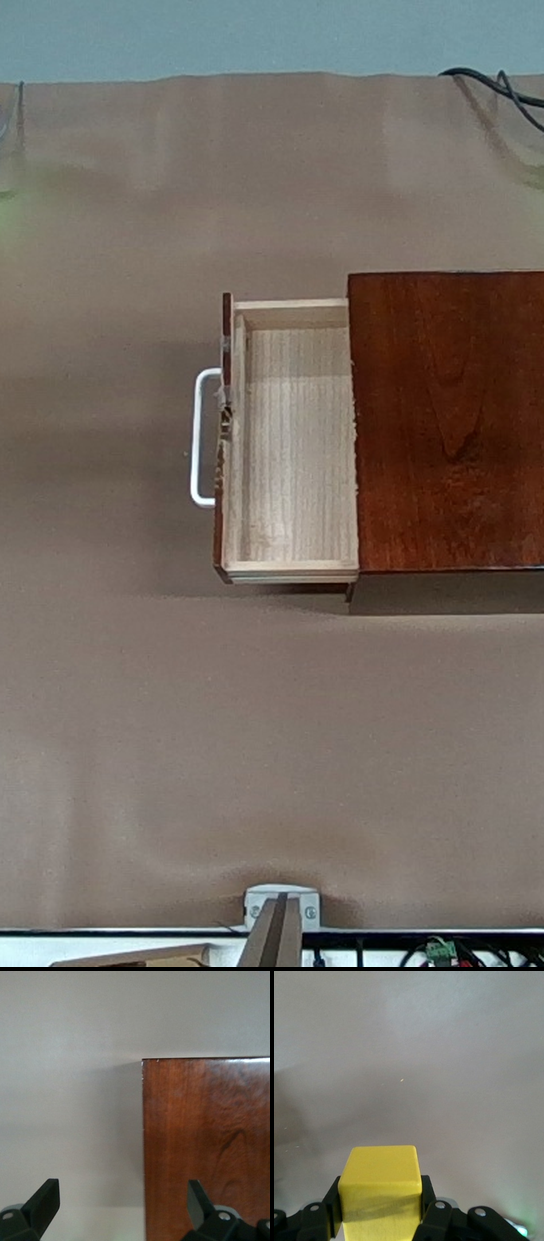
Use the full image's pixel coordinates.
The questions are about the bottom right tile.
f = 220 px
> Tell which is farther away: the yellow block @ x=379, y=1179 or the spot at x=543, y=1031.
spot at x=543, y=1031
> Estimate the distance between the camera and the spot at x=438, y=1164. Measure in inches. Leave out the unit.
22.4
> What's the distance to the spot at x=358, y=1032 from the camera position (inches)? Leave out the unit.
18.2
> how far away is the spot at x=438, y=1081 from the camera in this shot
Measure in inches. Leave out the unit.
19.8
> the depth at the spot at x=372, y=1014 (inches)? Leave out the unit.
17.8
> Please tell me the depth of the spot at x=521, y=1046 as seen from the camera. Measure in inches. Leave out the unit.
19.2
> what is distance of the spot at x=487, y=1034 to the camera
Measure in inches. Leave out the unit.
18.8
